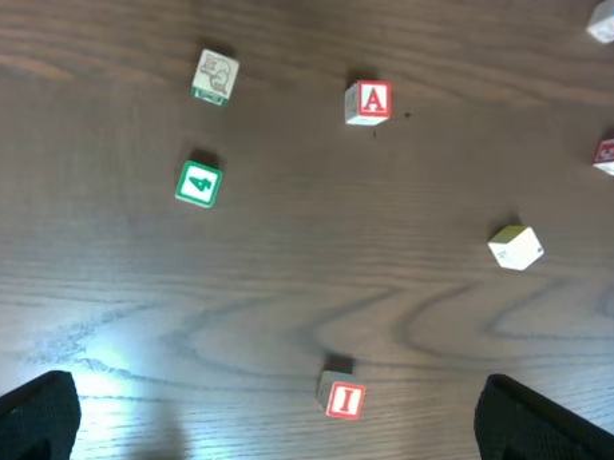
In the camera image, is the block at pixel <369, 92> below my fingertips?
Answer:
no
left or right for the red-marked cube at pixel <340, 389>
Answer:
right
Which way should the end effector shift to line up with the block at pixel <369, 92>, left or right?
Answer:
right
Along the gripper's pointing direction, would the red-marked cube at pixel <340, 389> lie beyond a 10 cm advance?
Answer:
yes
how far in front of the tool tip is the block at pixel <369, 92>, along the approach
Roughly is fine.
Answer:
roughly 12 in
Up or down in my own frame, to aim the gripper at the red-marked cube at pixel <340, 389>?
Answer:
down
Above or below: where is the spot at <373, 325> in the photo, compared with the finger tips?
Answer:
above
